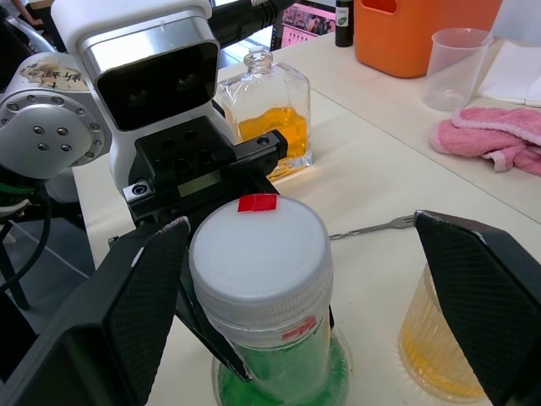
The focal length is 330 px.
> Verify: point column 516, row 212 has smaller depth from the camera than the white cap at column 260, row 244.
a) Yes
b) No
b
